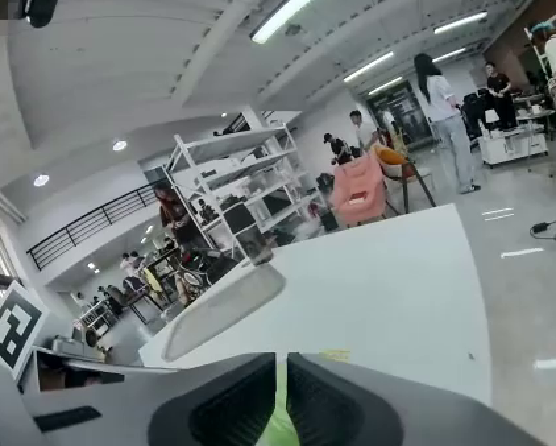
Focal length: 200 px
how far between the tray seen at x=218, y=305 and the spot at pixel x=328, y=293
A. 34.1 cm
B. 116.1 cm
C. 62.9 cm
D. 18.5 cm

A

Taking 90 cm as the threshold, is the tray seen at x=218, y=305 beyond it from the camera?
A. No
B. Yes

A

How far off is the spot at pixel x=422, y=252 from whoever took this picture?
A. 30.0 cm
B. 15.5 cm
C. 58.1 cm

A

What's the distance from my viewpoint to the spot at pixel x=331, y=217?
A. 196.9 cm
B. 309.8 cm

B

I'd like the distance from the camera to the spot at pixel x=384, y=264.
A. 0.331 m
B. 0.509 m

A

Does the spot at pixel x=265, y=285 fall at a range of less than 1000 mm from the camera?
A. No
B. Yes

B

